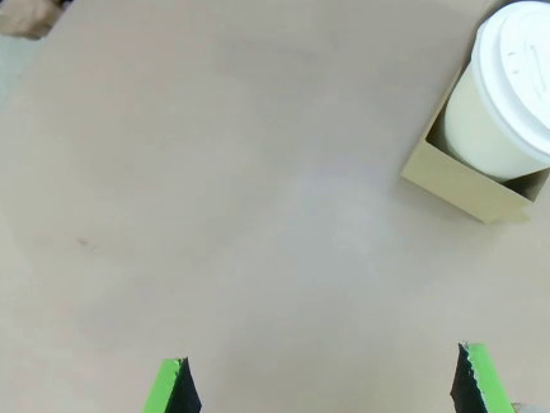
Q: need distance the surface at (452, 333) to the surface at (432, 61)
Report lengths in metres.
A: 0.234 metres
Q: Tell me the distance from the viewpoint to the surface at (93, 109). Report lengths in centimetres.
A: 39.9 centimetres
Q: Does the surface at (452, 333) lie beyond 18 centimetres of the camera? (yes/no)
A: yes
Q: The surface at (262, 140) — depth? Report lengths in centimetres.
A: 37.9 centimetres
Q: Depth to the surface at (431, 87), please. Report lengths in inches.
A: 14.7 inches
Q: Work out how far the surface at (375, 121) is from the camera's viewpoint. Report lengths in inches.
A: 14.7 inches
